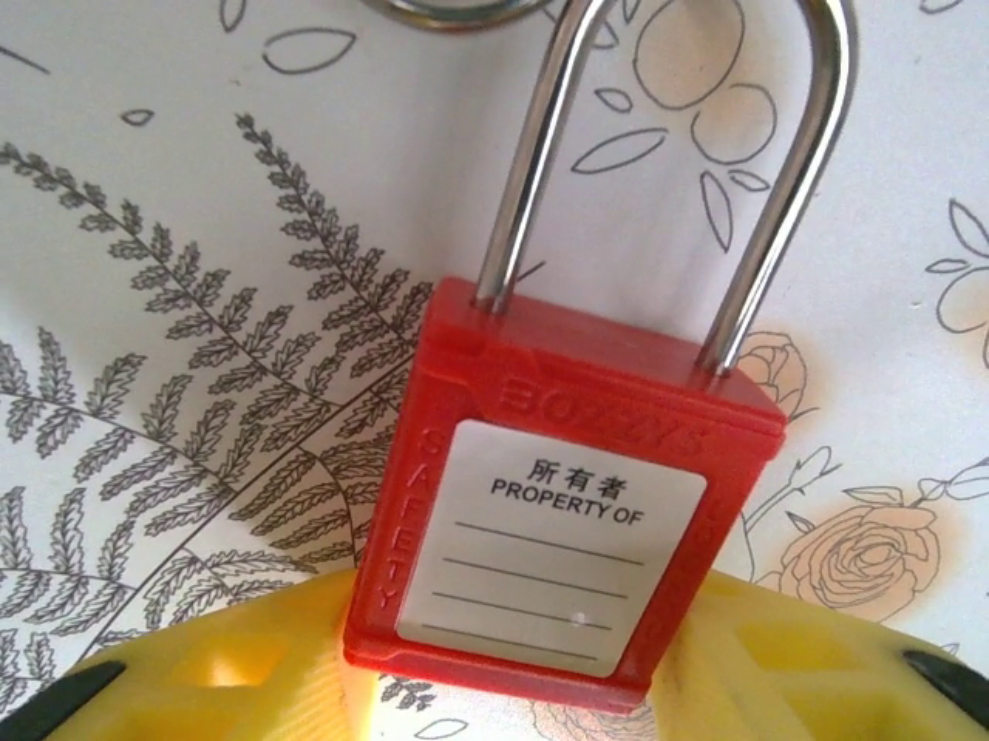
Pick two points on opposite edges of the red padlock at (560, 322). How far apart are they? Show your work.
Actual span ≈ 3.5 cm
Edge pixels: (436, 290), (729, 366)
Span in the image = √((729 - 436)² + (366 - 290)²) = 303 px
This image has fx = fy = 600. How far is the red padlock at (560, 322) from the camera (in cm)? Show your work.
Depth = focal length × actual span / span in the image = 600 × 3.5 / 303 = 6.9 cm
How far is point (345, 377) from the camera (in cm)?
7.9
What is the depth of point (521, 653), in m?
0.075
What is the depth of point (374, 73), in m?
0.065
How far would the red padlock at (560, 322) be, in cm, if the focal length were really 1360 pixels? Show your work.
Depth = focal length × actual span / span in the image = 1360 × 3.5 / 303 = 15.7 cm
